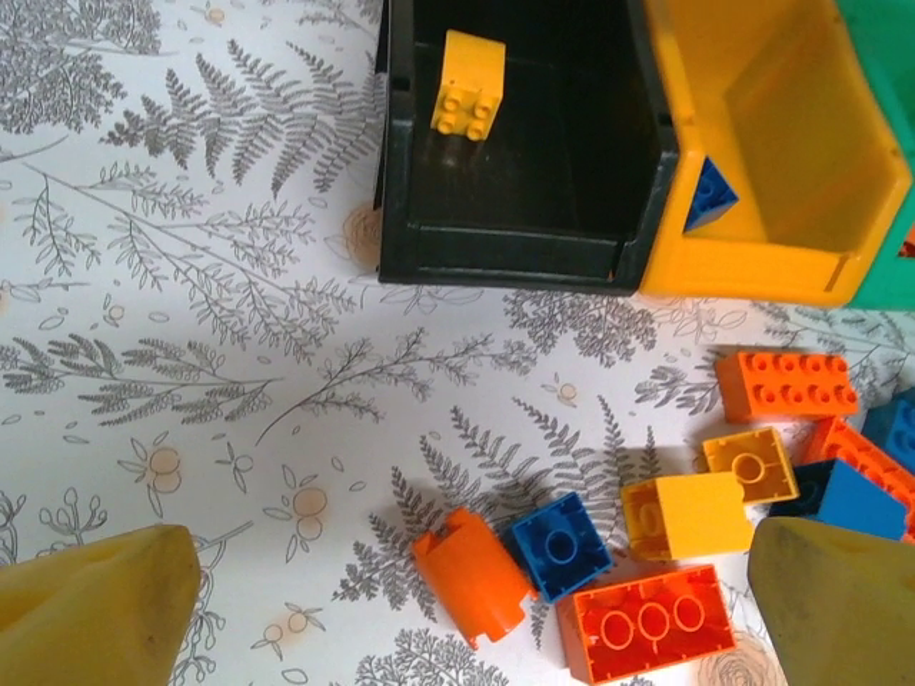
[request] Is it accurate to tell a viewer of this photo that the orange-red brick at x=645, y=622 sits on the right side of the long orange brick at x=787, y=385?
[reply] no
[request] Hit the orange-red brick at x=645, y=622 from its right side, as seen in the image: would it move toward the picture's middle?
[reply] yes
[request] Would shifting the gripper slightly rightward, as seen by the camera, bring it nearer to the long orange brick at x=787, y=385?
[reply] yes
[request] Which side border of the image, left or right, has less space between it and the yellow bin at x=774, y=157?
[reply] right
